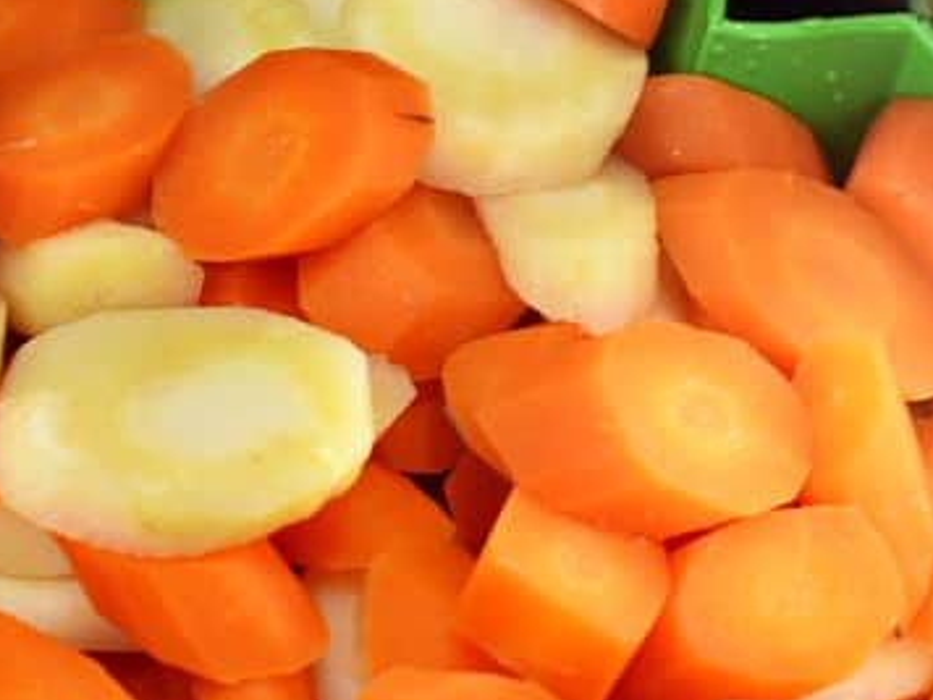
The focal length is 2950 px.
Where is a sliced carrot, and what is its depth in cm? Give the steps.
Position in the image: (653, 431)
Edge pixels: (465, 423), (808, 436)
Size in pixels = √((808 - 465)² + (436 - 423)²) = 343 px
Physical size ≈ 4.5 cm
Depth = focal length · physical size / size in pixels = 2950 · 4.5 / 343 = 38.7 cm
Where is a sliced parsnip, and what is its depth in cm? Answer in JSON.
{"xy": [176, 426], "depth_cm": 38.0}
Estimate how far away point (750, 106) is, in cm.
42.1
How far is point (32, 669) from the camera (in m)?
0.380
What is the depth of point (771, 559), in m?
0.378
